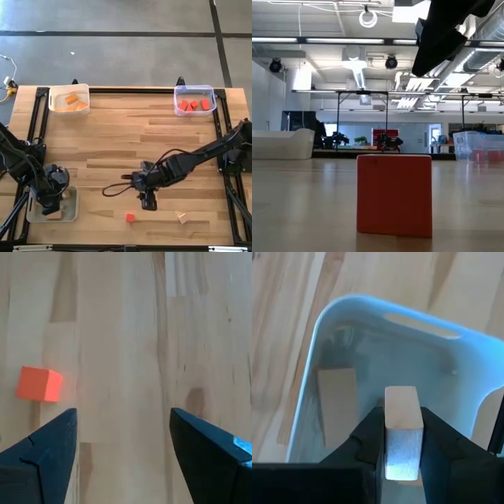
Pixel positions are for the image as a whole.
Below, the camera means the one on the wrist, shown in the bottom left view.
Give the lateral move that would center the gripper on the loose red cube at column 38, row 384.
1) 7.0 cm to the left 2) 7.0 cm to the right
1
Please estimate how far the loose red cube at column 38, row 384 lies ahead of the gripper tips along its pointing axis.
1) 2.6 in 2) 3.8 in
2
